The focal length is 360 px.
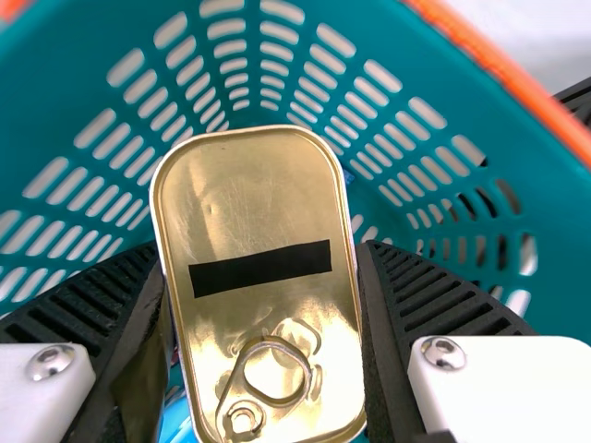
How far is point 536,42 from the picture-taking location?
292 millimetres

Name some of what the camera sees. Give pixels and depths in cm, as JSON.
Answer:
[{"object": "gold tin", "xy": [263, 212], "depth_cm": 11.0}]

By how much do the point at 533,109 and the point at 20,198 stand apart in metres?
0.247

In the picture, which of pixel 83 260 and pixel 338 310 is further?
pixel 83 260

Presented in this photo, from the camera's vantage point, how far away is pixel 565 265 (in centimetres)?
17.7

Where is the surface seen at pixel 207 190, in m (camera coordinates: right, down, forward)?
(-0.026, -0.007, 0.107)

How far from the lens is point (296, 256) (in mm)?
111

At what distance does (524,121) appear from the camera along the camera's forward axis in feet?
0.572

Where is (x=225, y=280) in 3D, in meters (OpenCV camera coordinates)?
(-0.021, 0.019, 0.108)

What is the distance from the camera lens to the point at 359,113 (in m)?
0.252

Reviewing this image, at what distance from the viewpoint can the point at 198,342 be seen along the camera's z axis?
0.106 metres

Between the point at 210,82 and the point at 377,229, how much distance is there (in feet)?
0.645

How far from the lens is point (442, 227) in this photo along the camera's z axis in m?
0.275

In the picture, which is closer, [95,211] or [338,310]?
[338,310]

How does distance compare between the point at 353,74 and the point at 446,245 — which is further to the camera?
the point at 446,245

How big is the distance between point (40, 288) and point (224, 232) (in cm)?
19.5

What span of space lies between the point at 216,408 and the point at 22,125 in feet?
0.437

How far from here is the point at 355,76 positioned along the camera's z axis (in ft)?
0.734
